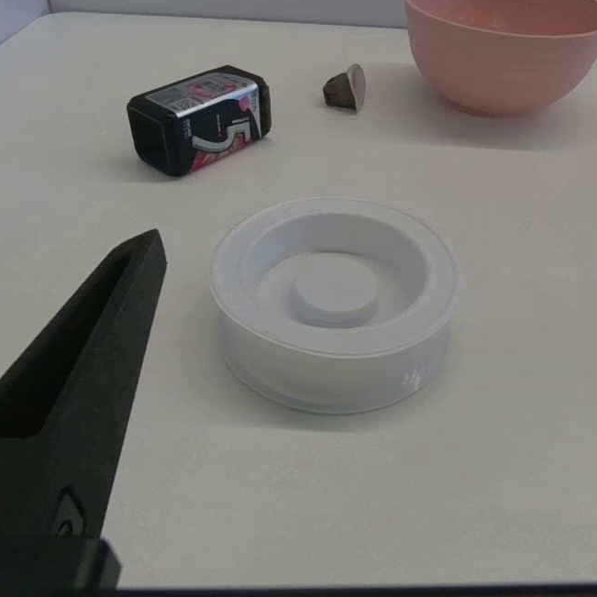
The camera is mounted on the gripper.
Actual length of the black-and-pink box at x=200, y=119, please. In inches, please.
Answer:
3.5 inches
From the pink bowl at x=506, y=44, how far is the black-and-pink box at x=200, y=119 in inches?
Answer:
7.7 inches
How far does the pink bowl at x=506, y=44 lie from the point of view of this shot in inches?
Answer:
14.6 inches
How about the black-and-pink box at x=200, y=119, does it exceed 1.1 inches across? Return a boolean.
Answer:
true
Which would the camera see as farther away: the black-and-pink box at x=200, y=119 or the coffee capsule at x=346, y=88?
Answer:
the coffee capsule
